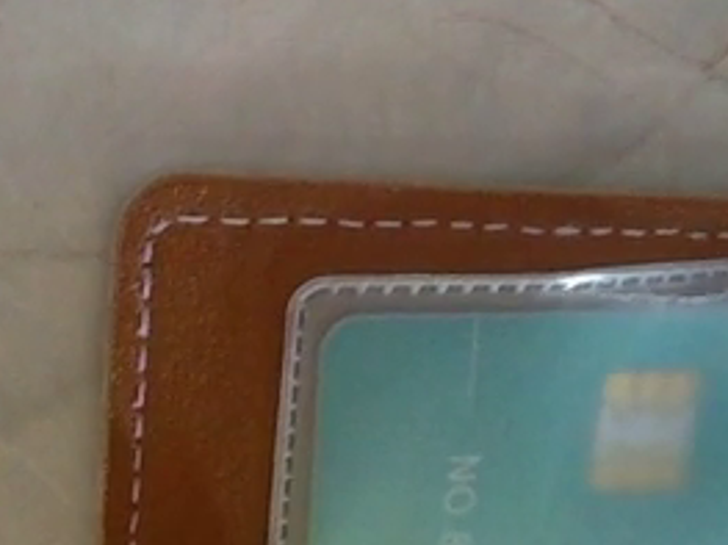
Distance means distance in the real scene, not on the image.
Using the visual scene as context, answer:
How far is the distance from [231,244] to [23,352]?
0.018 metres

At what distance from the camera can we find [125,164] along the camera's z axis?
0.261 feet

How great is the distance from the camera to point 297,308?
8.5cm

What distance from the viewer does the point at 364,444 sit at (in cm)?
8.8

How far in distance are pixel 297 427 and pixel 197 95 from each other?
1.09 inches

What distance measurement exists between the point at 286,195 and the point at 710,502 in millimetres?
44

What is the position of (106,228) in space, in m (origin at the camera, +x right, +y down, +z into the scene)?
(-0.020, -0.003, 0.081)

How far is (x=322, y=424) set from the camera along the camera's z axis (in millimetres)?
88

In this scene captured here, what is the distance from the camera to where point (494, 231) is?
0.090 metres

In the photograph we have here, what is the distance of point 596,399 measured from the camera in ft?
0.298

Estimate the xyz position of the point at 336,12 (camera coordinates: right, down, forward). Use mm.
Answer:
(-2, -20, 81)

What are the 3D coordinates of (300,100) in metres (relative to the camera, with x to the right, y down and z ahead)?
(-0.005, -0.013, 0.083)

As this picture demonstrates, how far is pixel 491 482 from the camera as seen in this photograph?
0.091 m

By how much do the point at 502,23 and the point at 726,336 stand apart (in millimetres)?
31

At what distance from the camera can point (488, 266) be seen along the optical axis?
0.297 ft

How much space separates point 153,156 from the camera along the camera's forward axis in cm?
8.0

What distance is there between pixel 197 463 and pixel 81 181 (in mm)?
25
